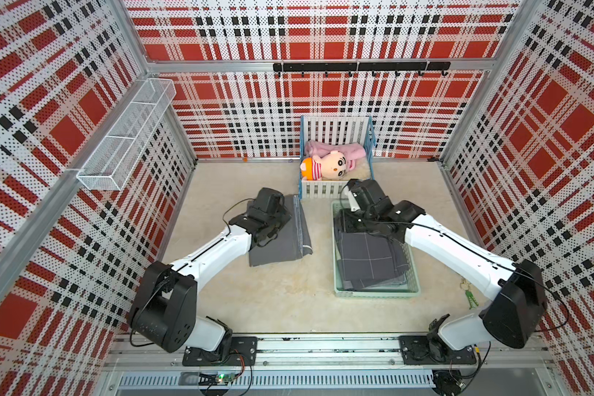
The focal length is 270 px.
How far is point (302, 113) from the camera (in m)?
1.105
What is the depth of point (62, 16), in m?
0.620
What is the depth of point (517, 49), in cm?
85.3
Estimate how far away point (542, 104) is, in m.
0.779
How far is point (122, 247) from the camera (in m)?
0.810
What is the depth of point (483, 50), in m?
0.902
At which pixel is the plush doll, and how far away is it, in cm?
(334, 165), 102.6 cm
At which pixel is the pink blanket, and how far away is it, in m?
(312, 148), 1.079 m
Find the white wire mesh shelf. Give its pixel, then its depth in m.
(109, 166), 0.699 m
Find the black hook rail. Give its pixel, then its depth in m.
(349, 67), 0.893 m
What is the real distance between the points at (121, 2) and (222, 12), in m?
0.284
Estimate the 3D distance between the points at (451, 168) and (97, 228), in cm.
135.3
